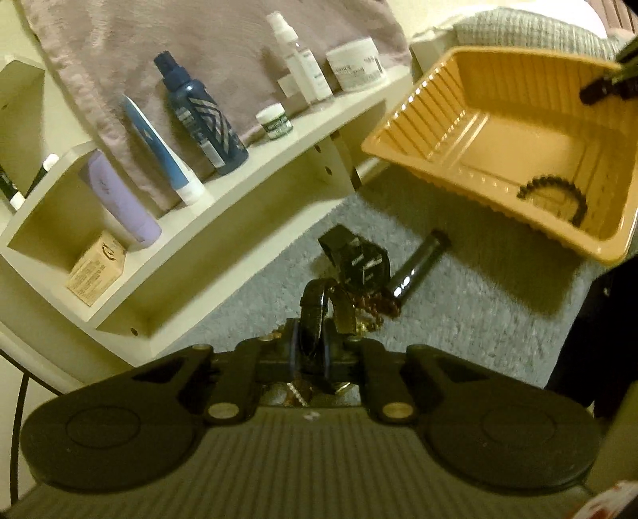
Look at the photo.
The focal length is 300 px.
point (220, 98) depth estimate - 288mm
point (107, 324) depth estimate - 266mm
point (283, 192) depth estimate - 389mm
